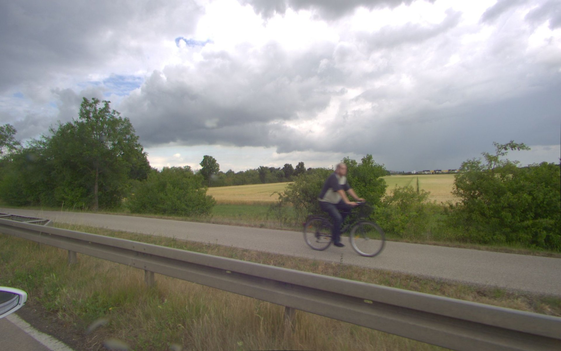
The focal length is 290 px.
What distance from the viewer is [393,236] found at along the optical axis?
7.95m

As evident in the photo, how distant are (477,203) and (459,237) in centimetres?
104

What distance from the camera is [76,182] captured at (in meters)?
15.8

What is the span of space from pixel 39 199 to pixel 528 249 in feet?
84.8

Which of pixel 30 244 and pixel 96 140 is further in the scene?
pixel 96 140

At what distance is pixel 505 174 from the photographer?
7.51 metres

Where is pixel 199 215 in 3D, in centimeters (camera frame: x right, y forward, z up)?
(-364, 1275, -149)

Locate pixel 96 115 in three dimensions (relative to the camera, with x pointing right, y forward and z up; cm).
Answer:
(-976, 1521, 334)

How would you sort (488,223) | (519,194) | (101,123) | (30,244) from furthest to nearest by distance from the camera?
1. (101,123)
2. (488,223)
3. (519,194)
4. (30,244)

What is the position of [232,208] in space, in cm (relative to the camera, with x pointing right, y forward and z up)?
(-427, 2515, -233)

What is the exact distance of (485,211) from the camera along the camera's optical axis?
7617mm

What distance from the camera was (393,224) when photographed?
828 centimetres

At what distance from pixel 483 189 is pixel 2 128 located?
107ft

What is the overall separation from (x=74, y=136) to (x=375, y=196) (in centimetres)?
1546

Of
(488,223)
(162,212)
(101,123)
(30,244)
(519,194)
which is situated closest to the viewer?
(30,244)

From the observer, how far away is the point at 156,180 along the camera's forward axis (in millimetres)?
14200

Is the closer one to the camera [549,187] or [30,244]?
[30,244]

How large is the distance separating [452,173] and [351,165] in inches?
117

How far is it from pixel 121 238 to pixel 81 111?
431 inches

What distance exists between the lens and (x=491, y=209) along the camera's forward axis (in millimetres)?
7474

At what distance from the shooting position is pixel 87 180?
17.1 meters

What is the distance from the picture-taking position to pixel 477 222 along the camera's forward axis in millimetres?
7704
